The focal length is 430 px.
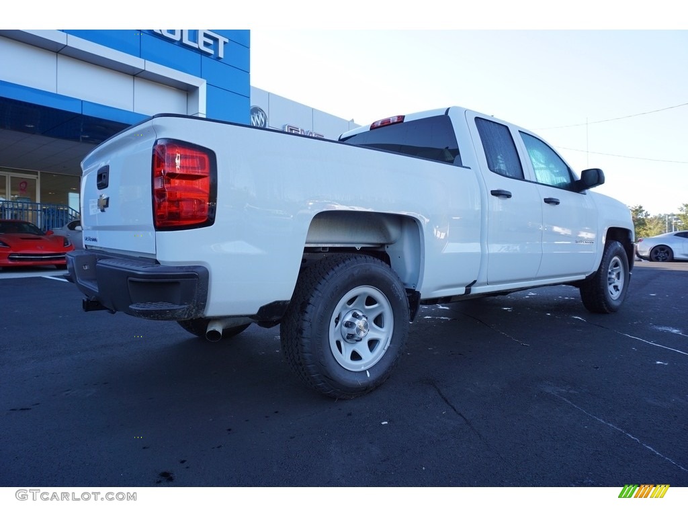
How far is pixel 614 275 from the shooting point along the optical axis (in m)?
5.48

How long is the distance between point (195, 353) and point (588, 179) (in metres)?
4.28

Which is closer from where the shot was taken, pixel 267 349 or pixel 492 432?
pixel 492 432

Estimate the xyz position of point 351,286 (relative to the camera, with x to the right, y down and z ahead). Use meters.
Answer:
(0.04, 0.17, 2.62)

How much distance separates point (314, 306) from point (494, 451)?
46.5 inches

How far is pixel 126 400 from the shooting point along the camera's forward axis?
272cm

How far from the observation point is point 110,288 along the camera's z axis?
7.45 feet

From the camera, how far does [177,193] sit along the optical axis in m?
2.06

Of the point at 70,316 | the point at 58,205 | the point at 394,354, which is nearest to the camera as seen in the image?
the point at 394,354

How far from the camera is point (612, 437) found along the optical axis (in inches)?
89.4

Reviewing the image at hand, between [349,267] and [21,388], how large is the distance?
2.38 meters

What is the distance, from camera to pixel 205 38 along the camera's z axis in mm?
13516

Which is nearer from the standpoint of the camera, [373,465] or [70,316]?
[373,465]

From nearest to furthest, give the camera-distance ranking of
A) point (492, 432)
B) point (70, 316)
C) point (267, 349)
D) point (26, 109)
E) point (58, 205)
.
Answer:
point (492, 432)
point (267, 349)
point (70, 316)
point (26, 109)
point (58, 205)

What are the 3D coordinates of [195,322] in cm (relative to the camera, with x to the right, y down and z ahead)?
(-117, 51, 335)

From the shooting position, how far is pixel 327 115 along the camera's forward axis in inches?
761

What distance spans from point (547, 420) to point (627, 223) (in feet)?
13.7

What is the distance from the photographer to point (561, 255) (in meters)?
4.27

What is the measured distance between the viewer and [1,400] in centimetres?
269

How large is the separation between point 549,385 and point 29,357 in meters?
4.10

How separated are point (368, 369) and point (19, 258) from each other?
9996mm

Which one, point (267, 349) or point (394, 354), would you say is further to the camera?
point (267, 349)

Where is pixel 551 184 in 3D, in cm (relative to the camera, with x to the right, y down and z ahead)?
(211, -75, 435)
